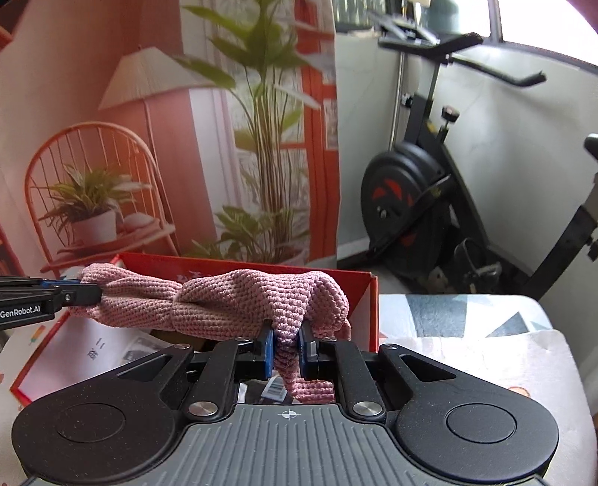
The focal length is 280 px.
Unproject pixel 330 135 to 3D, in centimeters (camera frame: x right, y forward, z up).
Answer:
(12.6, 72.0, 35.3)

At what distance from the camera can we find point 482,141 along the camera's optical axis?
0.75m

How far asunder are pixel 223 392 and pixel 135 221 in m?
0.73

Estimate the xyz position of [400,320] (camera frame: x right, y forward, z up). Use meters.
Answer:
(0.159, 0.359, -0.081)

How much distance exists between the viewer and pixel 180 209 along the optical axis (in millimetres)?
706

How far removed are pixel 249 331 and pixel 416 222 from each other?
86.7 cm

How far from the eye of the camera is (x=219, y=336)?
0.507ft

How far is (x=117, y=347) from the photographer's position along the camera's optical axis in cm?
29.4

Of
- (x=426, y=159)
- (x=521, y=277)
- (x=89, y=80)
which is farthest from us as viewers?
(x=426, y=159)

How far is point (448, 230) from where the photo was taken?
77.5 centimetres

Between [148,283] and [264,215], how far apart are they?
0.62m

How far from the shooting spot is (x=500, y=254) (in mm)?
583

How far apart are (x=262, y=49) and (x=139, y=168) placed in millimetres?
420

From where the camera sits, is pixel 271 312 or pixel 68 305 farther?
pixel 68 305

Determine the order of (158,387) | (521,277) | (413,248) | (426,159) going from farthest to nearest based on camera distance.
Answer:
(413,248)
(426,159)
(521,277)
(158,387)

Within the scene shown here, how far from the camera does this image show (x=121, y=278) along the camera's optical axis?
0.651 feet

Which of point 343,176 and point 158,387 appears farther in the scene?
point 343,176

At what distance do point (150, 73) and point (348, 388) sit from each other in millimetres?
702

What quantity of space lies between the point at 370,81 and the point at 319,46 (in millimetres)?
519

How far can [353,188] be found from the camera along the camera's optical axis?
3.962 feet

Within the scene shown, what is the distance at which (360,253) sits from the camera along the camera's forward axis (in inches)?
48.32

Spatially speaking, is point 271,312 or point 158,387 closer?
point 158,387

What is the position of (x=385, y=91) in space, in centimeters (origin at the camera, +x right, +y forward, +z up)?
(43.6, 99.8, 74.4)
